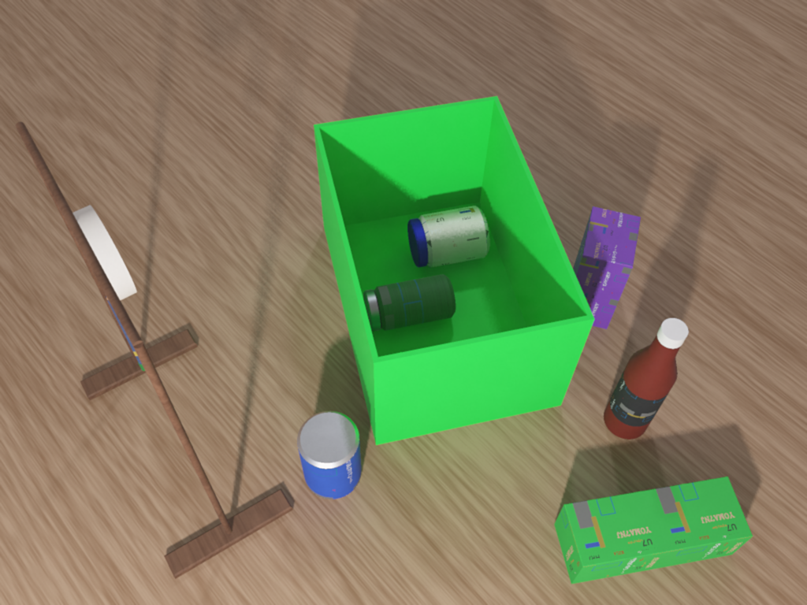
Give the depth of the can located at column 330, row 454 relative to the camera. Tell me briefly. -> I'd say 0.968 m.
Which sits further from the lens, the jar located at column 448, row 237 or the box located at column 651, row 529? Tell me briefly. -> The jar is further away.
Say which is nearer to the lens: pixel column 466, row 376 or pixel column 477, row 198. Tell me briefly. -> Pixel column 466, row 376.
